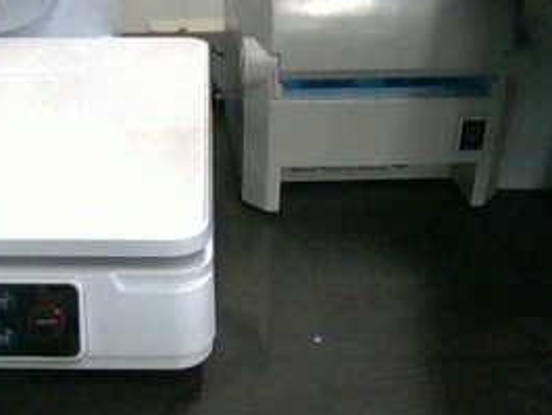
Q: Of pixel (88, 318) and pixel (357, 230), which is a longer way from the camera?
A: pixel (357, 230)
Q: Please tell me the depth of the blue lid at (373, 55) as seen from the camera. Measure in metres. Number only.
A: 0.523
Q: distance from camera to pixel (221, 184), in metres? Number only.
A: 0.611
